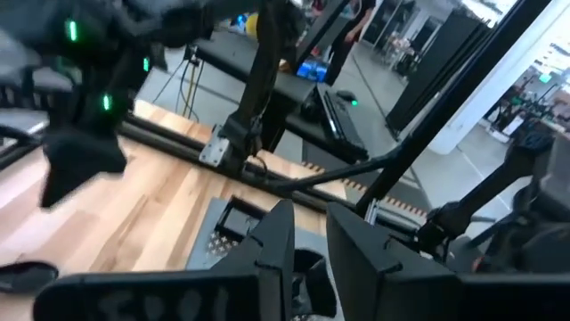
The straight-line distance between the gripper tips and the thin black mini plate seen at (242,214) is 13 inches.
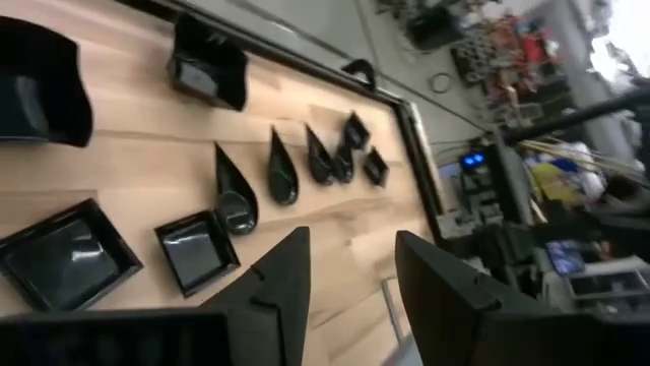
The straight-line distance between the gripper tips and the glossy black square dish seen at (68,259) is 8 inches.
